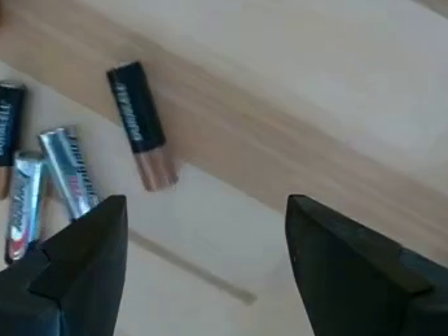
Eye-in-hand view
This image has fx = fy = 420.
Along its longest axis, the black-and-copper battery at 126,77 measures 5 cm.
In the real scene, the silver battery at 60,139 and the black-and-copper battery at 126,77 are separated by 4 cm, point to point.
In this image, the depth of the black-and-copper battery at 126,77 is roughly 15 cm.
